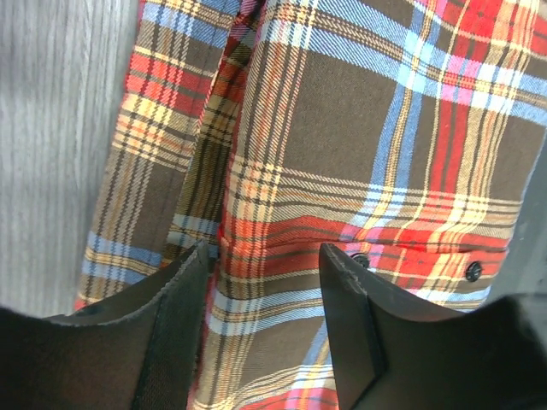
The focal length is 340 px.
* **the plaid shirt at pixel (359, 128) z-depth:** 14 centimetres
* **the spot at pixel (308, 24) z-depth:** 12 centimetres
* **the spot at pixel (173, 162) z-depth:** 14 centimetres
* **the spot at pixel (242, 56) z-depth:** 15 centimetres
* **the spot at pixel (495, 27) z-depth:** 16 centimetres
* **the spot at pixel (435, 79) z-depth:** 15 centimetres
